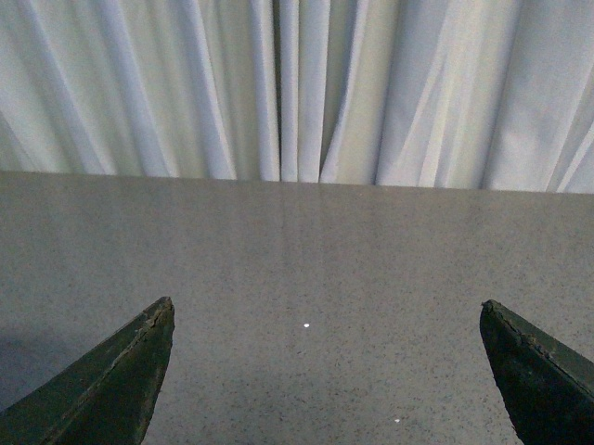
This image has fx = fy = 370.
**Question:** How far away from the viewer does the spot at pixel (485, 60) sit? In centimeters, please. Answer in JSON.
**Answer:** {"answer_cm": 54.0}

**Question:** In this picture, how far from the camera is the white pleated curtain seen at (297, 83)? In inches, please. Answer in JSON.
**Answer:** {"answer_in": 22.9}

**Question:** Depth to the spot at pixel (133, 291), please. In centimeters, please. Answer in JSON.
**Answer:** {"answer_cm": 44.8}

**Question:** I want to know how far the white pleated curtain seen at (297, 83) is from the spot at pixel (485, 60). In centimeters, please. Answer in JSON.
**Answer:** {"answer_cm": 28.2}

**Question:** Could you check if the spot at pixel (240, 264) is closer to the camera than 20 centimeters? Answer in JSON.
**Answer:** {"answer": false}

